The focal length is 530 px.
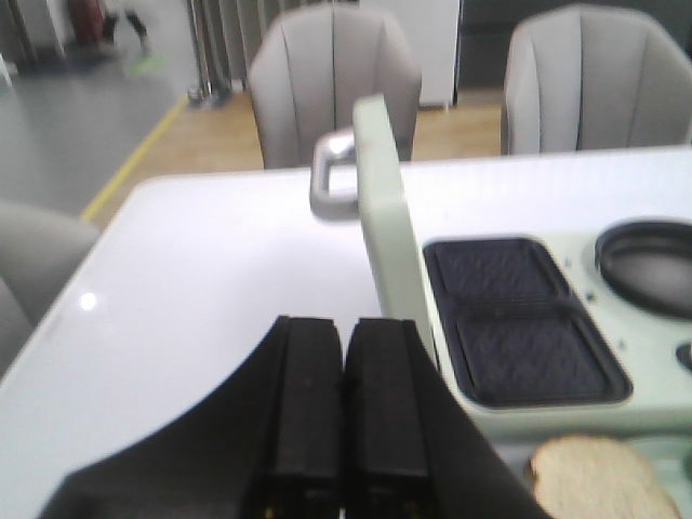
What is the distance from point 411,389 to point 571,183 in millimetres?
839

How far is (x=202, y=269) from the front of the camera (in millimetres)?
696

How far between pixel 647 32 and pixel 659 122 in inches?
8.26

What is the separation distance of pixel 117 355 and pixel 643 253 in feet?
1.910

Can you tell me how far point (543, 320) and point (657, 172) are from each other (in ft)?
1.685

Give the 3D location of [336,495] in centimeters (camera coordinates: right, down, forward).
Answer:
(-0.1, 3.5, 7.4)

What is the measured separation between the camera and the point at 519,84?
3.988ft

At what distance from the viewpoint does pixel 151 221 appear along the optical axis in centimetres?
81.0

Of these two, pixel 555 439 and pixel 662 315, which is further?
pixel 662 315

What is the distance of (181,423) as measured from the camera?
0.076 metres

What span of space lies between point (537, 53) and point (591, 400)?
3.383ft

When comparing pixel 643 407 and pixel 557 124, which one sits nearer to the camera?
pixel 643 407

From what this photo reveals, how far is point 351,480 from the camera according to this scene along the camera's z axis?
0.076 m

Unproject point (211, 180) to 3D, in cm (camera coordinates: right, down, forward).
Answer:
(-23.4, -9.9, 92.1)

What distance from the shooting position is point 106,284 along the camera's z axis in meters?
0.677

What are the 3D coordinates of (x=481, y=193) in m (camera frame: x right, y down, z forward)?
(0.212, -0.070, 0.837)

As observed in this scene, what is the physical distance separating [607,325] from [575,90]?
97.6cm

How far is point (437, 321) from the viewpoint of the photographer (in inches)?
19.82

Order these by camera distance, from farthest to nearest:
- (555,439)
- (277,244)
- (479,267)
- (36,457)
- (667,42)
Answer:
(667,42)
(277,244)
(479,267)
(36,457)
(555,439)

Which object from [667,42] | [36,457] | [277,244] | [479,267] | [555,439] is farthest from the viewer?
[667,42]

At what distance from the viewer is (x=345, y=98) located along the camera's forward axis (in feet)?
5.191

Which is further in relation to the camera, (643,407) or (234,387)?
(643,407)

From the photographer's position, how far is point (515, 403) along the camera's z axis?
0.423 m
